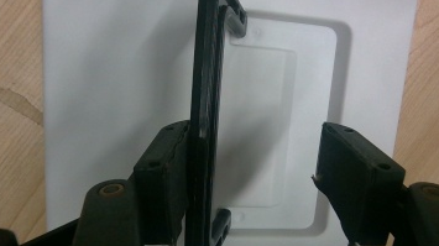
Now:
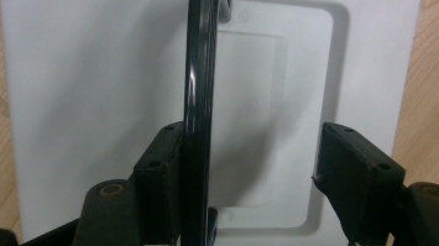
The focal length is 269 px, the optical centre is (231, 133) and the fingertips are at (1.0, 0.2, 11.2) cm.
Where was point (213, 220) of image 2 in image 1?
[224, 220]
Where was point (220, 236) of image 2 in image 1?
[232, 236]
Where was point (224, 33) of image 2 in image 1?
[238, 47]
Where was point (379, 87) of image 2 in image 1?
[379, 97]
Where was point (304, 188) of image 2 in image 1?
[313, 190]
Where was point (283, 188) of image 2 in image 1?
[293, 190]
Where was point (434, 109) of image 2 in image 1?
[431, 119]
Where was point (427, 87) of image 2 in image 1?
[423, 98]
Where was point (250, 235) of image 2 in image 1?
[261, 235]
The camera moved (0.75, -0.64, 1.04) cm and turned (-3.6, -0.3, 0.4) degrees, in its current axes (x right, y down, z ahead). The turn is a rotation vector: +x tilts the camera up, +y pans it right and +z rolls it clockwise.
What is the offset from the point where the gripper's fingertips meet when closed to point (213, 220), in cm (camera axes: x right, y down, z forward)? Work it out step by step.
Match in image 1: (224, 220)
Lens distortion: small
With the camera's turn undone = (224, 220) rotated by (3.6, 0.3, -0.4) degrees = (226, 202)
Disparity in y = 202 − 220 = -18 px
Pixels from centre = 202 − 133 = 69 px
Depth = (focal length × move down − pixels from centre × move ahead) / disparity = (269 × (-0.64) − 69 × 1.04) / (-18) = (-172.16 − 71.76) / (-18) = -243.92 / (-18) = 13.6 cm
Right of the camera = (x − centre x) × depth / focal length = (213 − 231) × 13.6 / 269 = -0.9 cm
Down from the camera = (y − centre y) × depth / focal length = (220 − 133) × 13.6 / 269 = 4.4 cm
Offset = (right, down, depth) − fingertips = (-0.9, 4.4, 13.6) − (1.0, 0.2, 11.2) = (-1.9, 4.2, 2.4) cm
Between the fingers? no
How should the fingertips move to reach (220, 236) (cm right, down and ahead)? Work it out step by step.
Match in image 1: (232, 236)
Lens distortion: small
With the camera's turn undone = (232, 236) rotated by (3.6, 0.3, -0.4) degrees = (234, 217)
Disparity in y = 217 − 236 = -19 px
Pixels from centre = 217 − 133 = 84 px
Depth = (focal length × move down − pixels from centre × move ahead) / disparity = (269 × (-0.64) − 84 × 1.04) / (-19) = (-172.16 − 87.36) / (-19) = -259.52 / (-19) = 13.7 cm
Right of the camera = (x − centre x) × depth / focal length = (220 − 231) × 13.7 / 269 = -0.6 cm
Down from the camera = (y − centre y) × depth / focal length = (236 − 133) × 13.7 / 269 = 5.2 cm
Offset = (right, down, depth) − fingertips = (-0.6, 5.2, 13.7) − (1.0, 0.2, 11.2) = (-1.6, 5.0, 2.5) cm
Between the fingers? no
